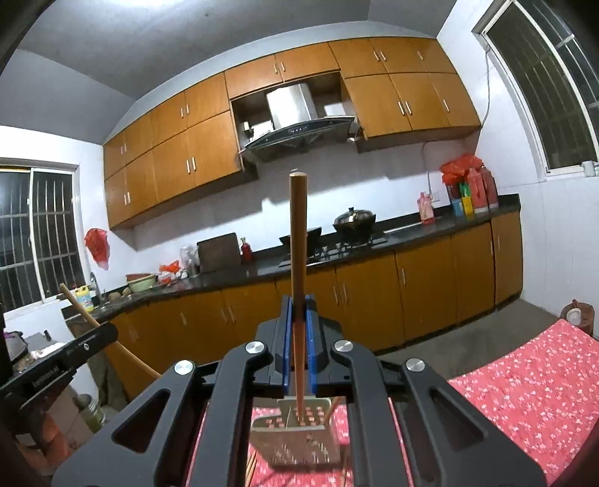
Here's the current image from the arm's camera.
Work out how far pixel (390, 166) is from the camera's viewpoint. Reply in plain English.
Pixel (390, 166) sits about 1.80 meters away.

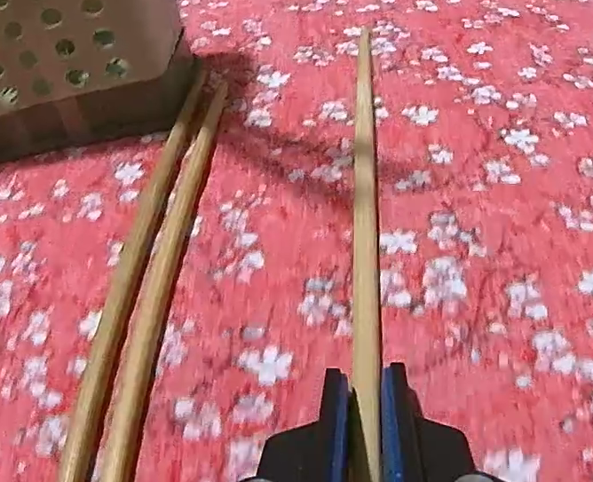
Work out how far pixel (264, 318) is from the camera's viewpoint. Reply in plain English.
Pixel (264, 318) sits about 0.15 meters away.

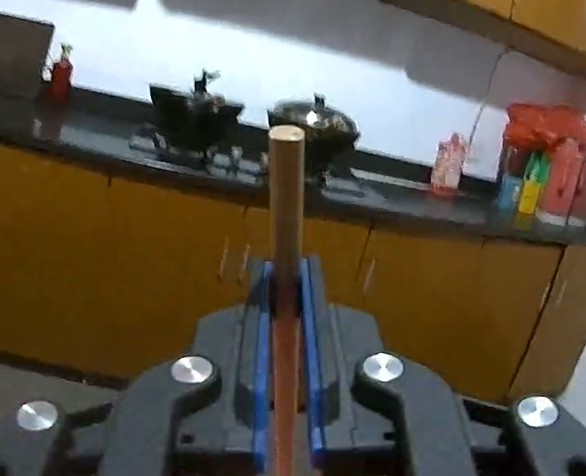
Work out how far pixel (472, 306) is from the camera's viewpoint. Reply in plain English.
Pixel (472, 306) sits about 1.66 meters away.

